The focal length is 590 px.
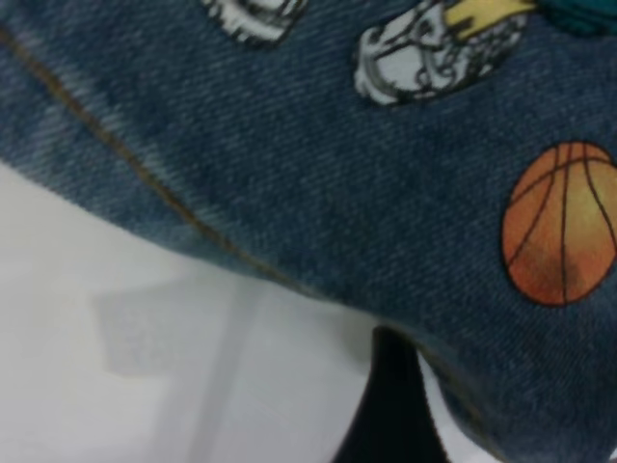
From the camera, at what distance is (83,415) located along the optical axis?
0.493 feet

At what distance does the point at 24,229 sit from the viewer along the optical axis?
0.397 feet

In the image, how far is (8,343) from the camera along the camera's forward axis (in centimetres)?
13.6

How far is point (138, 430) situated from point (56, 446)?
0.070 ft

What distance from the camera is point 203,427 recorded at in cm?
15.7

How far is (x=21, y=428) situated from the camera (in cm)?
15.0

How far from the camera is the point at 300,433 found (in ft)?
0.533

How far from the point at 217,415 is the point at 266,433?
0.015m

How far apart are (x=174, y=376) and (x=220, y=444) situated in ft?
0.090

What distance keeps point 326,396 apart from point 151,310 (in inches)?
2.04

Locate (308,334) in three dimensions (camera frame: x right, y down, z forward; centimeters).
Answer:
(-0.2, 2.4, 14.4)

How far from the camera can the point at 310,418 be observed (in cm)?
16.0

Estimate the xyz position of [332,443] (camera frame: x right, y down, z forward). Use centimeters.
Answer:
(0.5, 5.7, 16.6)

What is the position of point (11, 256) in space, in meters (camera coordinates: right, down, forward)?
(-0.063, 0.004, 0.124)

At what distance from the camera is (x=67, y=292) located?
0.427ft

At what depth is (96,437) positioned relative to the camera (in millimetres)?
154

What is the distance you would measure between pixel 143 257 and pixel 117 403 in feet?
0.146
